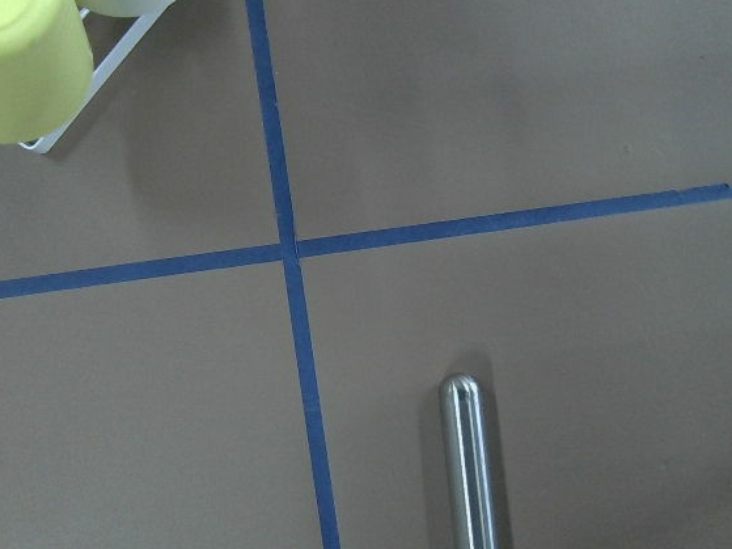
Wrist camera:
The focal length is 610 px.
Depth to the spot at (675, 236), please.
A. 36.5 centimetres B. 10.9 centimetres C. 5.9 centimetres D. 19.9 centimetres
A
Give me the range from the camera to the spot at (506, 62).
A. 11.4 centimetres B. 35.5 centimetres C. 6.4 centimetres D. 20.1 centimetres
B
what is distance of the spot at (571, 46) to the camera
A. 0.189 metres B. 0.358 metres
B
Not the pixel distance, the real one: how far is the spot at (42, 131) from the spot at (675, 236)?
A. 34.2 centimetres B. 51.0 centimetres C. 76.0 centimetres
A
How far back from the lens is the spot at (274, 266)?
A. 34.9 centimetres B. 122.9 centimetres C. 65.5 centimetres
A
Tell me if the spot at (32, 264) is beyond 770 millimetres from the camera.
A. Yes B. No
B
